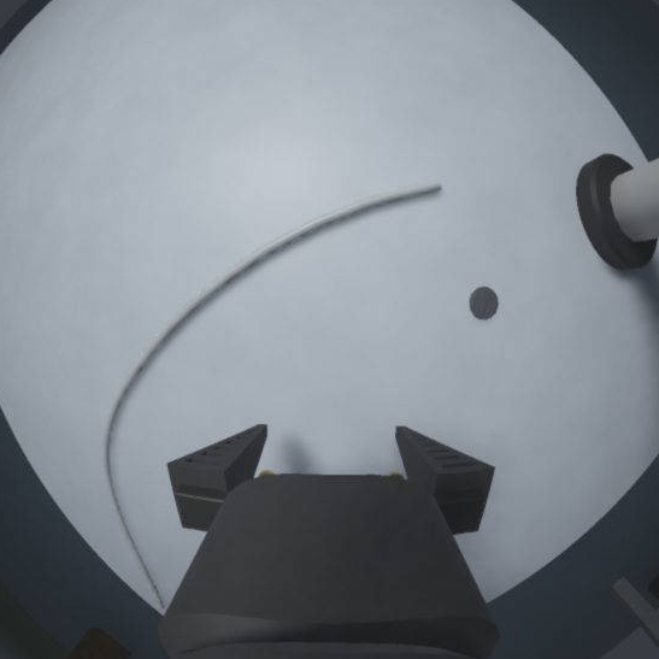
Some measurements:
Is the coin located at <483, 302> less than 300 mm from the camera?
Yes
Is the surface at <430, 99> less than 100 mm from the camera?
No
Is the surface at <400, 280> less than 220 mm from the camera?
Yes
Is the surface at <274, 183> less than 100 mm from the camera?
No
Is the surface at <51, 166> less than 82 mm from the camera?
No
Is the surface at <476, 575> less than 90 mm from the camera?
No
